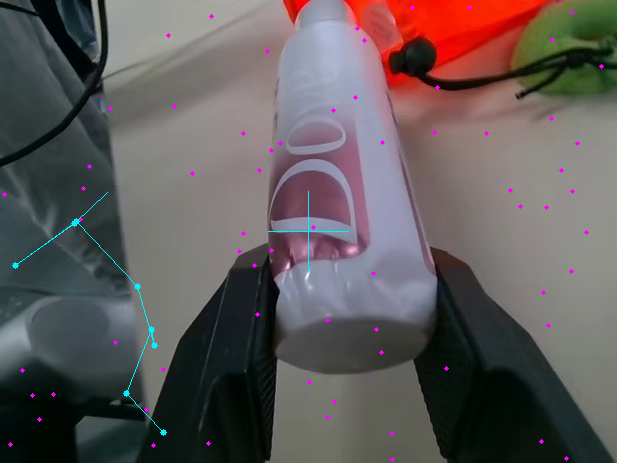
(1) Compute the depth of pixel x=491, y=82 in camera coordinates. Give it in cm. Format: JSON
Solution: {"answer_cm": 18}
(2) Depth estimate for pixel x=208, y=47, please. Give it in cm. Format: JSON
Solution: {"answer_cm": 29}
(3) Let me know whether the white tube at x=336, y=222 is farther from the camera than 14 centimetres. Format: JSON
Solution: {"answer": false}
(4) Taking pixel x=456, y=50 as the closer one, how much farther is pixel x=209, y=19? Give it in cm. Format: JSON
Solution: {"answer_cm": 13}
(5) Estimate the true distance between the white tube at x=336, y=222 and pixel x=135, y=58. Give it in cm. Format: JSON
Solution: {"answer_cm": 32}
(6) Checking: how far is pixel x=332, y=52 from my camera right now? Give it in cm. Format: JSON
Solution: {"answer_cm": 12}
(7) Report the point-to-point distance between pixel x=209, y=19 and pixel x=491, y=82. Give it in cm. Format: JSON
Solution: {"answer_cm": 25}
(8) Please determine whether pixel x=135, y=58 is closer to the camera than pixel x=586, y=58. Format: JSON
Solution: {"answer": false}
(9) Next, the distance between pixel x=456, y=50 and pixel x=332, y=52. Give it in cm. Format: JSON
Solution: {"answer_cm": 12}
